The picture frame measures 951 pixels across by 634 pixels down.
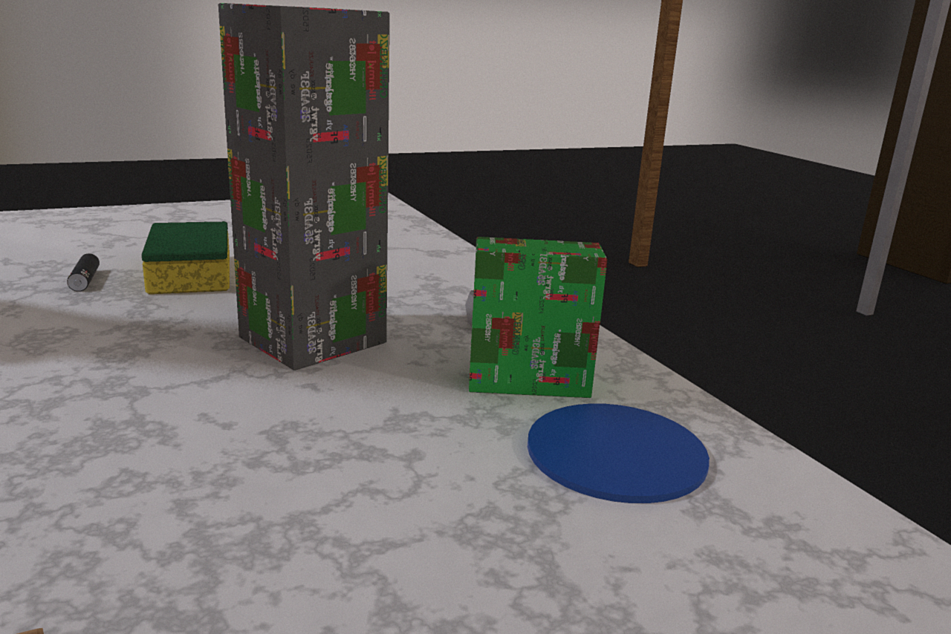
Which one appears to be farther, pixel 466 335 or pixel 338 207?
pixel 466 335

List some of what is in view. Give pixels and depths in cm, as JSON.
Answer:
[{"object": "battery", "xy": [83, 272], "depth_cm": 57.5}, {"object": "sponge", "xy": [186, 257], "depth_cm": 57.4}]

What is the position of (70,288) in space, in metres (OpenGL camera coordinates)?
(-0.294, 0.021, -0.573)

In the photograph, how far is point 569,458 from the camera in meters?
0.38

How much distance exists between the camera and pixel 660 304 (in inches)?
101.16

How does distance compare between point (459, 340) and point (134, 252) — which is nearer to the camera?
point (459, 340)

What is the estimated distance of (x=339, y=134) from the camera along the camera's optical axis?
443mm

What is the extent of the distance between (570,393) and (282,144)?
0.21m

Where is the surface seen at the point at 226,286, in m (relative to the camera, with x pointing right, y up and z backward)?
(-0.186, 0.023, -0.589)

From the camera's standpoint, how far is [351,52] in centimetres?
43.3

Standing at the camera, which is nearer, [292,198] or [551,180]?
[292,198]

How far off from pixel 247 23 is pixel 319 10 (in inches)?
1.62

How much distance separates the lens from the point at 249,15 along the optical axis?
1.373 feet

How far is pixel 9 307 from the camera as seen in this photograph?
1.772ft

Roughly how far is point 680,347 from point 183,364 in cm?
192.2

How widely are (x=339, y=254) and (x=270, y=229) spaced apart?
1.67 inches

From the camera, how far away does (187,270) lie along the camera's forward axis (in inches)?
22.71

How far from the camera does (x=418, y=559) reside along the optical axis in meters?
0.31
